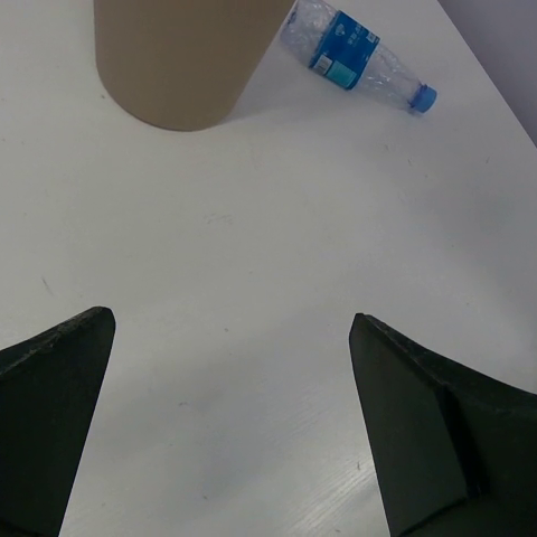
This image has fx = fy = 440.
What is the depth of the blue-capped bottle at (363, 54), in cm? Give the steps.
Physical size ≈ 7.3 cm
Edges: (345, 87), (375, 35)
Size in pixels = √((375 − 345)² + (87 − 35)²) = 60 px
Depth = focal length × physical size ÷ size in pixels = 440 × 7.3 ÷ 60 = 53.5 cm
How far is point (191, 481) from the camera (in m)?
0.36
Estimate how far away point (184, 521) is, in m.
0.35
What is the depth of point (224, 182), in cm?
46.4
